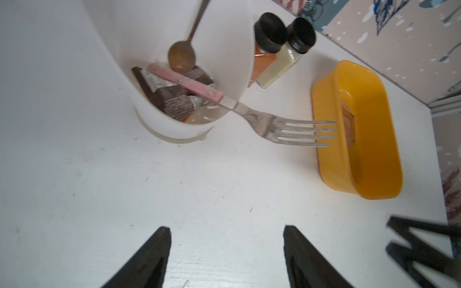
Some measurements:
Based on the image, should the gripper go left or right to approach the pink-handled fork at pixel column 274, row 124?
Right
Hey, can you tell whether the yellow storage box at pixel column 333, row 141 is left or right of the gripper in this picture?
Right
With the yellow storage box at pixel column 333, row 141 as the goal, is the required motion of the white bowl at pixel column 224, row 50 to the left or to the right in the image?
Right
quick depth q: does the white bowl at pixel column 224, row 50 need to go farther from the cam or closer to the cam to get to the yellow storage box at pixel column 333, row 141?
Farther
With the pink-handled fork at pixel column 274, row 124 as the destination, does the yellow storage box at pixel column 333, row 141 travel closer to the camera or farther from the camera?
Closer
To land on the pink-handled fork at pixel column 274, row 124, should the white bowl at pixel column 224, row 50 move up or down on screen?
Down
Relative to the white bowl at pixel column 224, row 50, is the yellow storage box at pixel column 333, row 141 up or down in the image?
Down
